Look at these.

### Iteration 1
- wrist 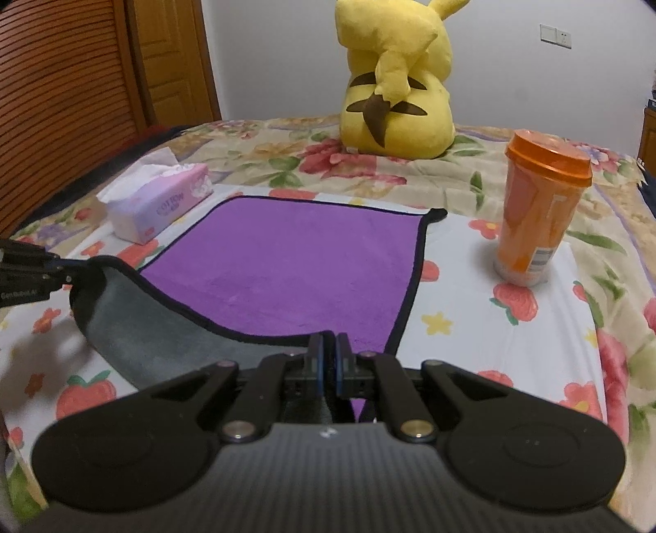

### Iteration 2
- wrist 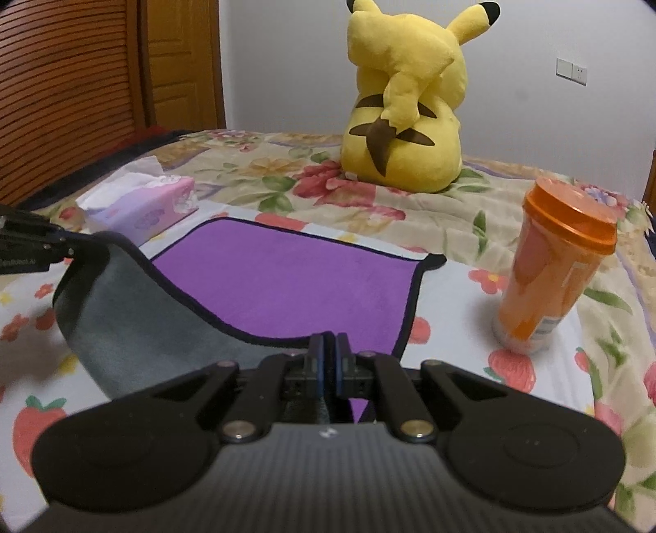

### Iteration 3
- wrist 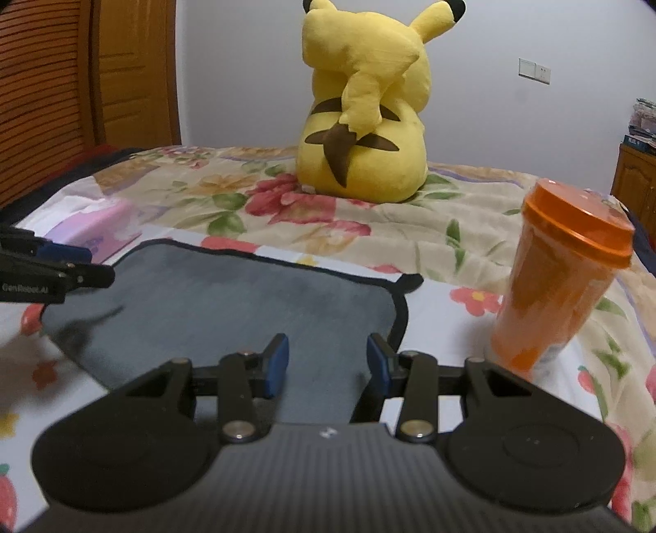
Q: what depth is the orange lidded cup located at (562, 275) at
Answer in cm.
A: 13.2 cm
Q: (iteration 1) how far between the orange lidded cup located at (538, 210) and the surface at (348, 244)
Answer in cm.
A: 18.9 cm
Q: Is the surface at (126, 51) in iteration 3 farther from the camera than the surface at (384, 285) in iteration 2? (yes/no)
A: Yes
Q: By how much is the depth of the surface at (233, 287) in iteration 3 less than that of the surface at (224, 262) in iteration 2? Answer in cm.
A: 5.8 cm
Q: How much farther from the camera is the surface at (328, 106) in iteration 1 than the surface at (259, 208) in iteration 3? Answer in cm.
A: 104.3 cm
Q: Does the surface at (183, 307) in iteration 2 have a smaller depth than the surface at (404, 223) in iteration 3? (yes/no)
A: Yes
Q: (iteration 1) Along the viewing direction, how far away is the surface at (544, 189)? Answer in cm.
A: 18.6 cm
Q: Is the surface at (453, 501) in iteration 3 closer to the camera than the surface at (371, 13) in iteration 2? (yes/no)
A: Yes
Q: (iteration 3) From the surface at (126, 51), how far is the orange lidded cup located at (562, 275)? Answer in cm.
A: 187.4 cm
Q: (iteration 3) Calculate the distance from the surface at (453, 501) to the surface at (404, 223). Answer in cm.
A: 43.4 cm
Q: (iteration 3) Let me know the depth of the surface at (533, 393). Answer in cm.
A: 6.2 cm
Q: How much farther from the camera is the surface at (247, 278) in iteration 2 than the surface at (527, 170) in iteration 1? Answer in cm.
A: 10.6 cm
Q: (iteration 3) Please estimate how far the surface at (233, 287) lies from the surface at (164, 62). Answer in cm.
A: 183.6 cm
